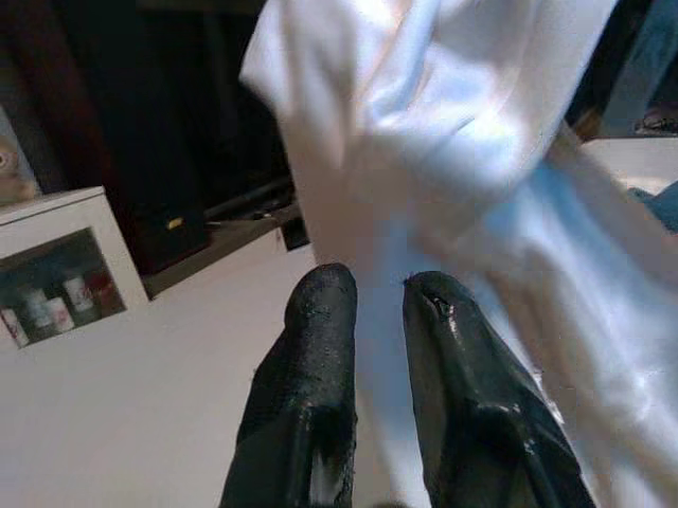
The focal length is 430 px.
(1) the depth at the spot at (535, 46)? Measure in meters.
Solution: 0.091 m
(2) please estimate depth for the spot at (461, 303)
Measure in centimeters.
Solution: 7.6 cm
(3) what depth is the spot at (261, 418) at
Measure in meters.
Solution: 0.060 m
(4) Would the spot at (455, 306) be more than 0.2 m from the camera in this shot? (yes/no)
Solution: No
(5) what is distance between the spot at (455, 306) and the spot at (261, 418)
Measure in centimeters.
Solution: 3.7 cm
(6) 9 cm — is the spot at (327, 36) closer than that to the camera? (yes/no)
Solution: No
